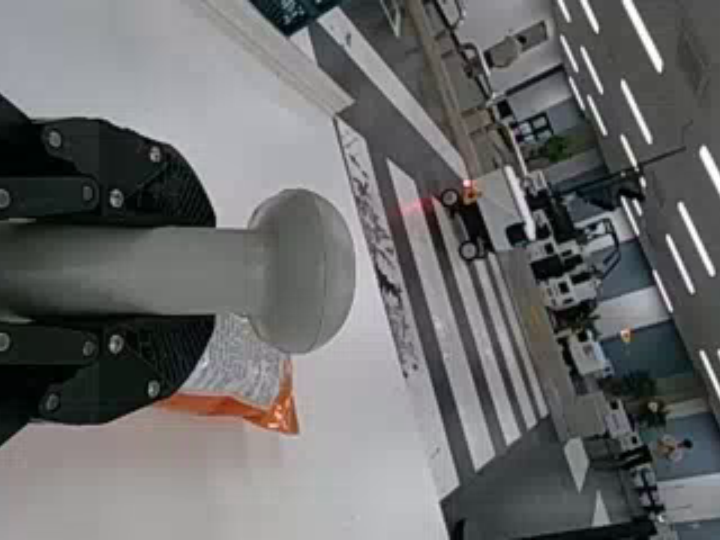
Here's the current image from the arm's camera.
What depth does the camera see pixel 392,320 at?

2.7 meters.

Using depth, how far is pixel 712,487 from pixel 444,484?

13.2 meters.

In this picture, how far from the camera is pixel 457,356?

3.5 meters.

What's the z-distance of pixel 322,435 from the camera?

0.5 meters.

How far apart, point to point, are pixel 392,320 and pixel 682,455?

13.4 meters.

distance from camera to pixel 682,455?

12.4 meters.

